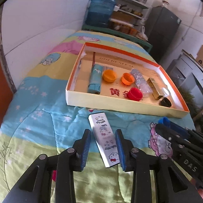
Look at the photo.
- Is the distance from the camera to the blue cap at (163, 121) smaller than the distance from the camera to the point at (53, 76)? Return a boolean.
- True
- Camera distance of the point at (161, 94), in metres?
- 0.204 metres
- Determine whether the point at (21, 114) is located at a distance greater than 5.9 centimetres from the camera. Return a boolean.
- True
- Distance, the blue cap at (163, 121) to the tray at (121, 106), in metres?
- 0.087 metres
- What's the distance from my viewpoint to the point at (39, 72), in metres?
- 0.176 metres
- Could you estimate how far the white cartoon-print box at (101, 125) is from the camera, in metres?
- 0.131 metres
